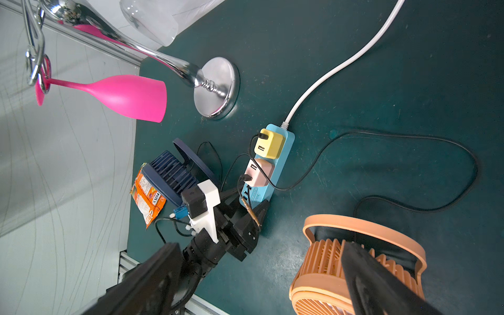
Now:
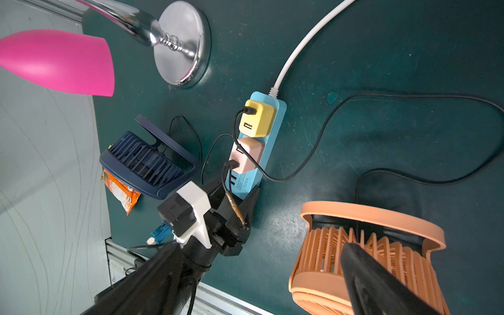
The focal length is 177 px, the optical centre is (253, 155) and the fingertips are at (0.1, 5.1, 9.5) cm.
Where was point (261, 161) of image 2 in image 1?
[271, 178]
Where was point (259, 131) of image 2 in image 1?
[269, 153]
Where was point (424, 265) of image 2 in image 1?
[413, 284]
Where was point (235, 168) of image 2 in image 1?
[248, 180]
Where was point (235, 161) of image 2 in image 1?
[249, 176]
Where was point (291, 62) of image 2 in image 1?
[300, 104]
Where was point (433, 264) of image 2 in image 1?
[424, 287]
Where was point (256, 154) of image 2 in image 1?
[267, 171]
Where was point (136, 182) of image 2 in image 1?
[167, 191]
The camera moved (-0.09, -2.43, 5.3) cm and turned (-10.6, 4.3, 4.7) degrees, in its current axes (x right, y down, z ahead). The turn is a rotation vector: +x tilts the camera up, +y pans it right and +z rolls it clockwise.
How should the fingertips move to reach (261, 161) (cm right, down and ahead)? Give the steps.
Match in image 1: (271, 178)
Lens distortion: small, but non-square pixels can throw off triangulation
Estimated depth ≈ 28.2 cm
Right of the camera = (x − centre x) × depth / focal length = (261 − 253) × 28.2 / 177 = 1.3 cm
Down from the camera = (y − centre y) × depth / focal length = (161 − 155) × 28.2 / 177 = 1.0 cm
Offset = (right, down, depth) − fingertips = (1.3, 1.0, 28.2) − (0.1, 5.1, 9.5) = (1.2, -4.1, 18.7) cm
If I closed now, would that point be between the fingertips? no
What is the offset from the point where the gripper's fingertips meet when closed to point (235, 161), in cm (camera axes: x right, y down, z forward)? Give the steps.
Match in image 1: (249, 176)
Lens distortion: small, but non-square pixels can throw off triangulation
Estimated depth ≈ 26.3 cm
Right of the camera = (x − centre x) × depth / focal length = (235 − 253) × 26.3 / 177 = -2.7 cm
Down from the camera = (y − centre y) × depth / focal length = (161 − 155) × 26.3 / 177 = 0.9 cm
Offset = (right, down, depth) − fingertips = (-2.7, 0.9, 26.3) − (0.1, 5.1, 9.5) = (-2.8, -4.2, 16.8) cm
If I closed now, would that point be between the fingertips? no
